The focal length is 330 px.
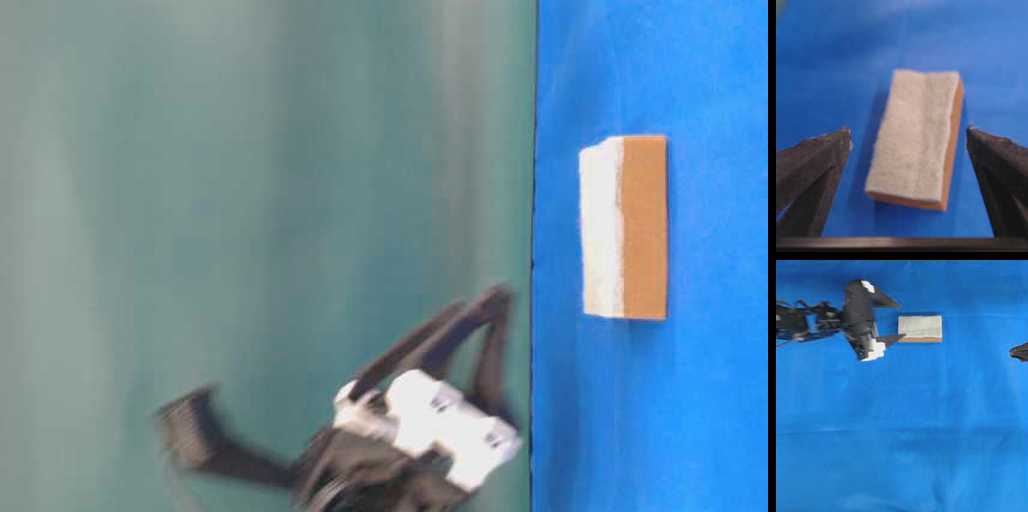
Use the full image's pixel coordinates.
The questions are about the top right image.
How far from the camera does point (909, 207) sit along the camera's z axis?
0.801 feet

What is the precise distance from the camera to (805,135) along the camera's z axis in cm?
28.8

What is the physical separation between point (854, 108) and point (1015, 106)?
0.14 m

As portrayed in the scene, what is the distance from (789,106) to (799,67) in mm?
45

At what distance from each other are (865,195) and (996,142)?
0.482 ft

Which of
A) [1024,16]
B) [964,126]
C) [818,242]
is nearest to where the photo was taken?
[818,242]

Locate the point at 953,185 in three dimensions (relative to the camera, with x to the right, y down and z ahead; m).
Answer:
(0.038, 0.044, 0.245)

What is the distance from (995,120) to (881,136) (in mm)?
91

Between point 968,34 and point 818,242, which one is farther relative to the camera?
point 968,34

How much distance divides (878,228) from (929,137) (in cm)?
7.5

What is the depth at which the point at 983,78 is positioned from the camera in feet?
0.92

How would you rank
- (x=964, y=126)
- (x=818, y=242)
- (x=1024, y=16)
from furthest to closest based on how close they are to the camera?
(x=1024, y=16)
(x=964, y=126)
(x=818, y=242)

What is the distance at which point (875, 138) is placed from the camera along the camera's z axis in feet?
0.90

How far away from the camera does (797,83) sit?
319 mm

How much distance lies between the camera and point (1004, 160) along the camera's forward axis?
0.11 m

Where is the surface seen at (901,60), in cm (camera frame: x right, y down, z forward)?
(-0.1, -6.1, 30.9)

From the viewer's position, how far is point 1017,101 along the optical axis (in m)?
0.26

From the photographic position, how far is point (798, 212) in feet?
0.43

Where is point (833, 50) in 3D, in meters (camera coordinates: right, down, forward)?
(-0.068, -0.075, 0.330)

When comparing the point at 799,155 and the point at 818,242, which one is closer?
the point at 818,242

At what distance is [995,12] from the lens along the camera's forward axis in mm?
310

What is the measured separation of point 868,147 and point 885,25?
134 millimetres

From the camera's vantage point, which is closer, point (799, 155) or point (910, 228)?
point (799, 155)
